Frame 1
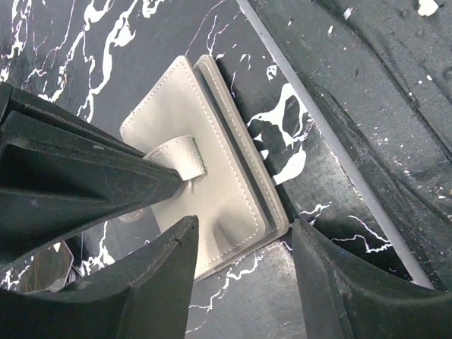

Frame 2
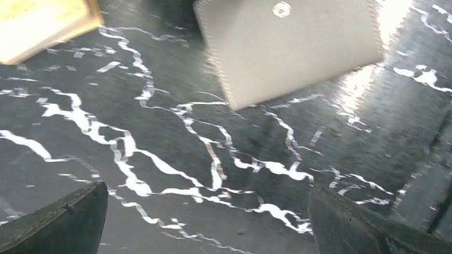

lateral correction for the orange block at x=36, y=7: left
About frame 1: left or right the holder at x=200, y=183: left
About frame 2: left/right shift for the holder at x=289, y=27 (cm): 5.3 to the right
